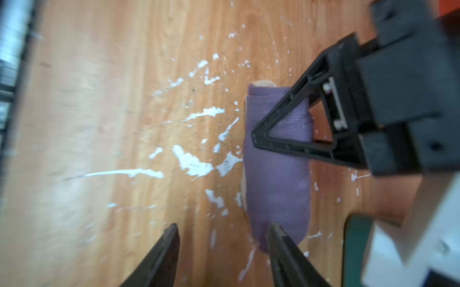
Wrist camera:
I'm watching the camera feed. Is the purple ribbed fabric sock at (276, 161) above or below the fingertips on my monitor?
Above.

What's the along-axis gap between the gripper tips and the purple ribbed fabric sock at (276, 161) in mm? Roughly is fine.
~43 mm.

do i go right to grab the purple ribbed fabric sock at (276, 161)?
Yes.

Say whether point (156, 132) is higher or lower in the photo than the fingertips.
Higher.

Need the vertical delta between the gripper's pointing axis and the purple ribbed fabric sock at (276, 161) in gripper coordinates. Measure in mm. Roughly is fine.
Up: 16 mm.

